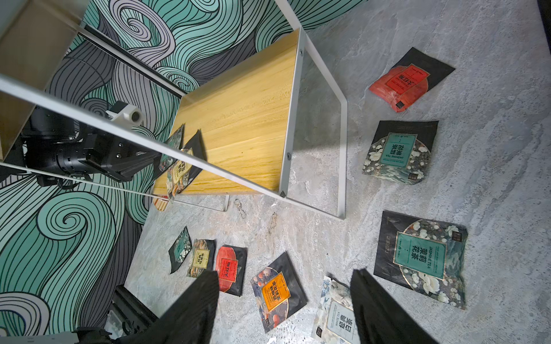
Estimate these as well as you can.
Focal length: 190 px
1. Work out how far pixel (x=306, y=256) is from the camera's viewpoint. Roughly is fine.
about 0.31 metres
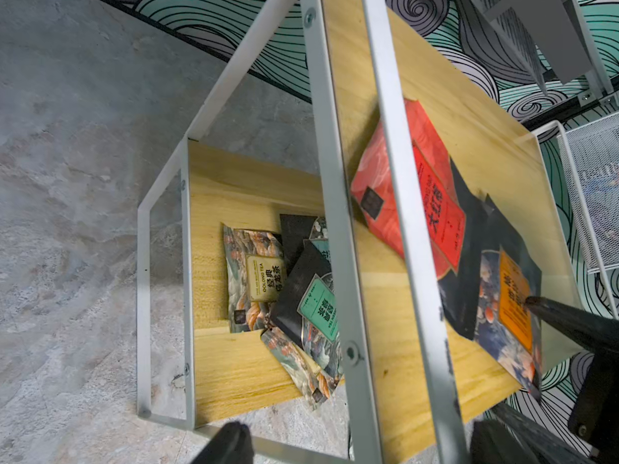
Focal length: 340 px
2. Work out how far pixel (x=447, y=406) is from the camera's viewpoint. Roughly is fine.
about 0.09 metres
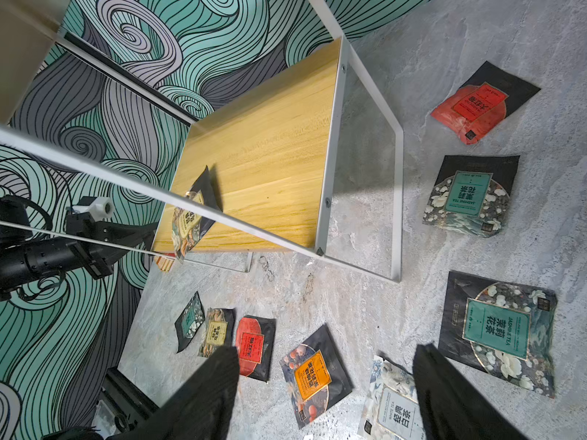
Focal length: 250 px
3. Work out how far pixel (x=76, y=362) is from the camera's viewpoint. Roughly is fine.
about 0.67 metres
